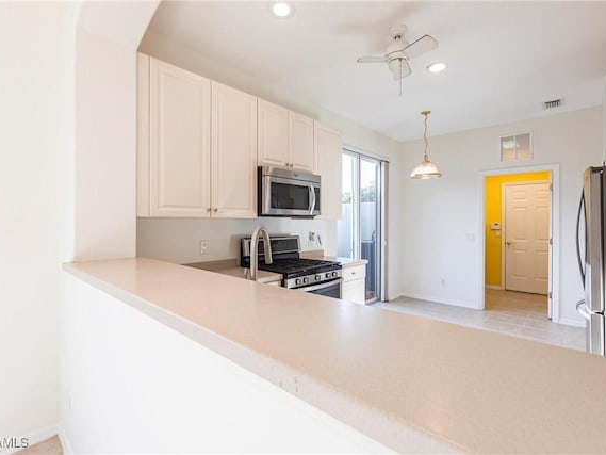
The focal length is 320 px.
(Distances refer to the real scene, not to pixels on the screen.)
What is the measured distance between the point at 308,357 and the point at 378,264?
4.71 metres

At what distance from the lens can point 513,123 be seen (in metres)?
4.48

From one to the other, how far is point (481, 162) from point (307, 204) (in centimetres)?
320

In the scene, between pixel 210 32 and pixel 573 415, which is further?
pixel 210 32

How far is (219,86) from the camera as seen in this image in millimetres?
2369

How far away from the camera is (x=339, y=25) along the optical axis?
7.41 ft

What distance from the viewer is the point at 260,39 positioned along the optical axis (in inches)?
95.0

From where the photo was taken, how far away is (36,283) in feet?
6.00

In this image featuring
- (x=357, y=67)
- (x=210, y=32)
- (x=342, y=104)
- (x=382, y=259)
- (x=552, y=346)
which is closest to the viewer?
(x=552, y=346)

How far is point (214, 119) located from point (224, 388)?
2.04 m

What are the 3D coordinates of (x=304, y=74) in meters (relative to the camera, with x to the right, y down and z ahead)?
(0.01, -1.43, 2.99)

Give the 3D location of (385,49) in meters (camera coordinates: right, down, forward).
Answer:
(0.65, -1.42, 2.58)

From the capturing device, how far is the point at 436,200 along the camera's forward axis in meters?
5.18

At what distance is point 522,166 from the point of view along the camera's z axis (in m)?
4.44

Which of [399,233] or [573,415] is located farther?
[399,233]

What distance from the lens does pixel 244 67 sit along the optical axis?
9.32 feet

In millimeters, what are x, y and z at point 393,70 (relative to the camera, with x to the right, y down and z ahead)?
(693, -1205, 2486)

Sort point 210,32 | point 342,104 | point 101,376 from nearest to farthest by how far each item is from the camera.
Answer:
point 101,376 < point 210,32 < point 342,104

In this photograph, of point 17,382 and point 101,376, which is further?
point 17,382

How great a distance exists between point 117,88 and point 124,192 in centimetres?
60

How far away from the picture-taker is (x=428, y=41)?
2148 millimetres

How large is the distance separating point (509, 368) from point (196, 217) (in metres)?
2.20

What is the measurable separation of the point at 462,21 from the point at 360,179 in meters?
2.64
